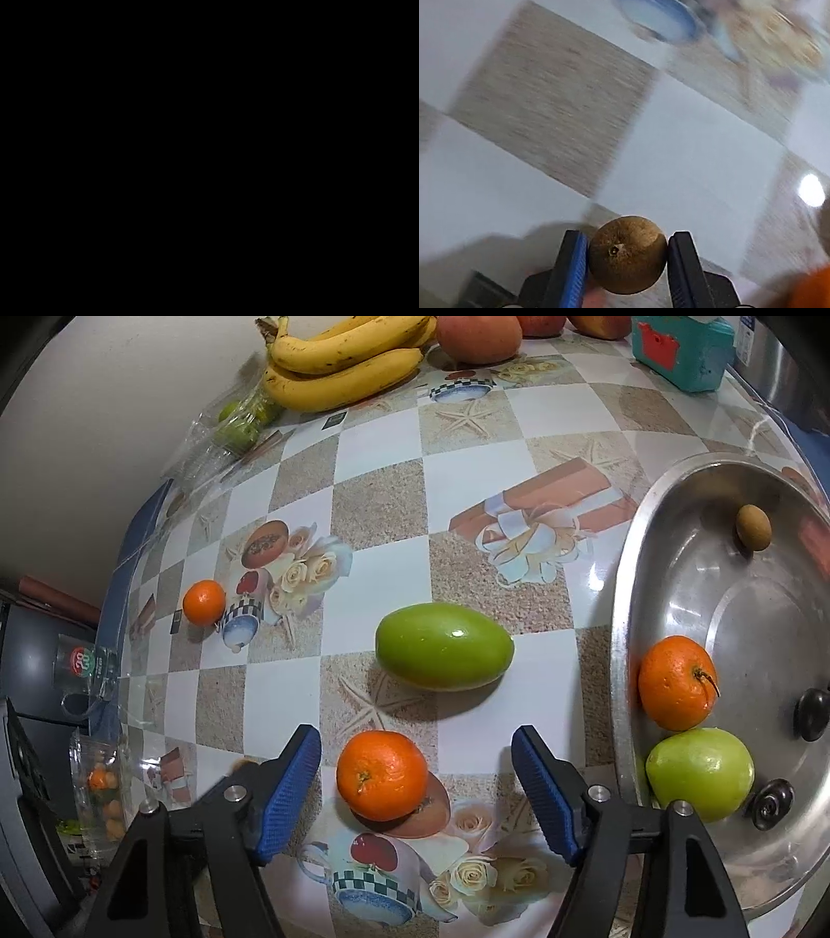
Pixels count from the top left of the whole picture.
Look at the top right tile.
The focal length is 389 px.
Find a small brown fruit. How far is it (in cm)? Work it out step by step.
Position in the image: (627, 254)
Opposite edges: (627, 215), (627, 295)
Size in pixels = 295 - 215 = 80 px
Physical size ≈ 2.5 cm
Depth = focal length · physical size / size in pixels = 389 · 2.5 / 80 = 12.2 cm
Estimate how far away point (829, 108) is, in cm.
17.4
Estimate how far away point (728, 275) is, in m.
0.15
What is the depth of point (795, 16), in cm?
18.3
